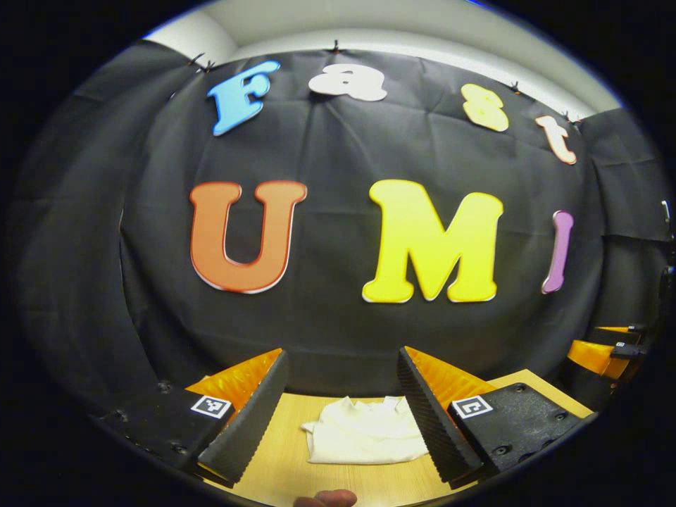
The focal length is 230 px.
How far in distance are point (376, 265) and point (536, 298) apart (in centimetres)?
51.9

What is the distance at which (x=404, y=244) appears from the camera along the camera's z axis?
452 mm

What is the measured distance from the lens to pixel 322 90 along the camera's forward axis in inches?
18.04

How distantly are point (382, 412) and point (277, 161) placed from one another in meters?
0.73

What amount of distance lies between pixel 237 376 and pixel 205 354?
0.56 m

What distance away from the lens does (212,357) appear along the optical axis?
471 mm

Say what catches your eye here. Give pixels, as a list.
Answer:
- garment (365, 440)
- wooden table (280, 451)

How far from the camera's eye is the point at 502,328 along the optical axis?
45.9 cm

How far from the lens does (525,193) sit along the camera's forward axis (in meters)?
0.44

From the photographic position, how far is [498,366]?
1.565 feet

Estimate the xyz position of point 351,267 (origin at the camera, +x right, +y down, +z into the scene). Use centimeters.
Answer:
(2.8, 3.3, 45.8)

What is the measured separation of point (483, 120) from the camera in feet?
1.50

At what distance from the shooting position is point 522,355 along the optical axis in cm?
47.9

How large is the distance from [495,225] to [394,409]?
58.5 cm

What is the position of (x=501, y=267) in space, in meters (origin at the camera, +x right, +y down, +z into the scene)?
(0.402, 0.039, 0.449)
